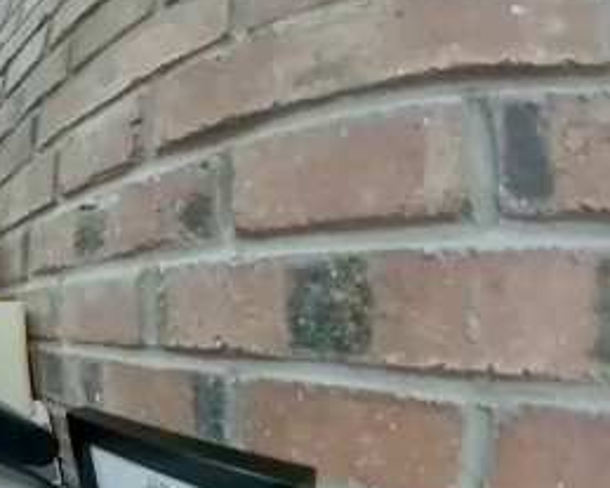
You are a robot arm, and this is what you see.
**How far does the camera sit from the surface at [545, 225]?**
4.8 in

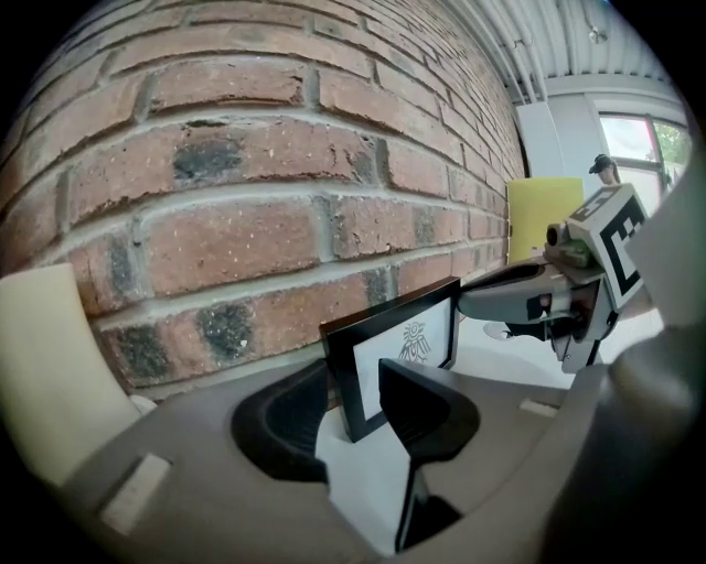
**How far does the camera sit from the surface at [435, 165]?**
6.5 in

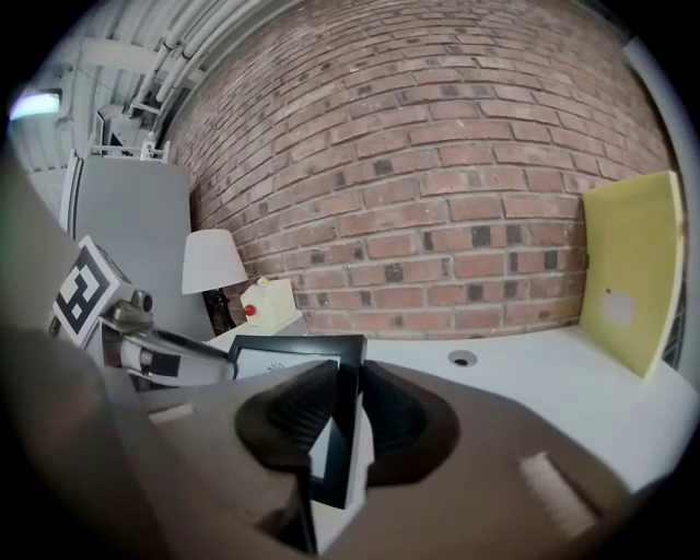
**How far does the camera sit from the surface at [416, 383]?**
2.8 in

